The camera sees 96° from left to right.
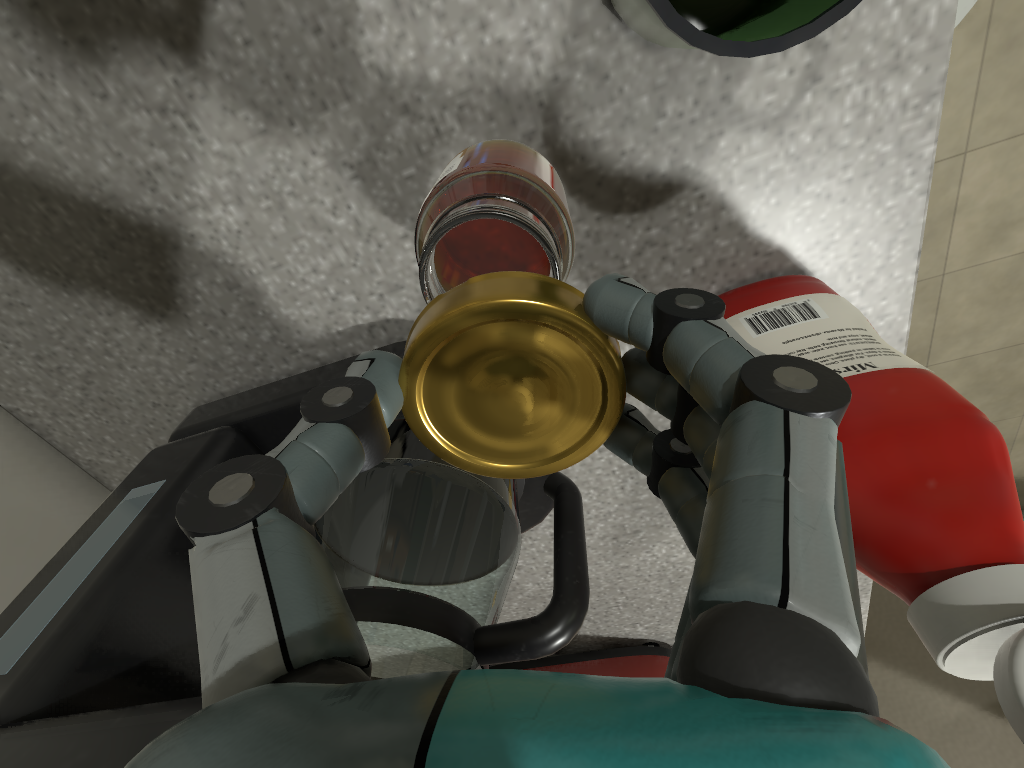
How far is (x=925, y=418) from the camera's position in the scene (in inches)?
6.58

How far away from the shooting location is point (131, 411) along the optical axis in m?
0.35

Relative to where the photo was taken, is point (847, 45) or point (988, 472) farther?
point (847, 45)

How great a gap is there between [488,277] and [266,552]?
72 millimetres

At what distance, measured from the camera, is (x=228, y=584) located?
0.217 feet

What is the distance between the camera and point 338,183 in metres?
0.25

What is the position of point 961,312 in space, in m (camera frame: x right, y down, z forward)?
(1.224, -0.195, 1.267)

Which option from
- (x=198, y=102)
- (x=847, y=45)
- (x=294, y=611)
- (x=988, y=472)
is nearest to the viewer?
(x=294, y=611)

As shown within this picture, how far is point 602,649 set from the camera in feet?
1.76

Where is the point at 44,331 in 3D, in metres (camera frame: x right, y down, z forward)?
(-0.309, -0.035, 0.308)

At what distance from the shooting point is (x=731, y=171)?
0.782ft

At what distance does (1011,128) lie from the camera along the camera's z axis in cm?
100.8

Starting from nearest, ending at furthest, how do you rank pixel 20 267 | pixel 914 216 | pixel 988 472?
pixel 988 472
pixel 914 216
pixel 20 267

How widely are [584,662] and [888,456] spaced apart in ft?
1.55

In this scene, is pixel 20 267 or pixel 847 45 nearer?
pixel 847 45

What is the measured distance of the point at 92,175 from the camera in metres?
0.25

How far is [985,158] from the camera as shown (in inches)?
41.09

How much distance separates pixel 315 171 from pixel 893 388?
0.928 feet

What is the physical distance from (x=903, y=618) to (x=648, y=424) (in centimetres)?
214.9

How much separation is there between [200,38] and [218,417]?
0.21m

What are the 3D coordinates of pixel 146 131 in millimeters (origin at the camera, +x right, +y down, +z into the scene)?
(-185, -127, 235)

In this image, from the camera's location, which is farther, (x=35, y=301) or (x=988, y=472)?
(x=35, y=301)

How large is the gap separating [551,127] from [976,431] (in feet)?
0.70
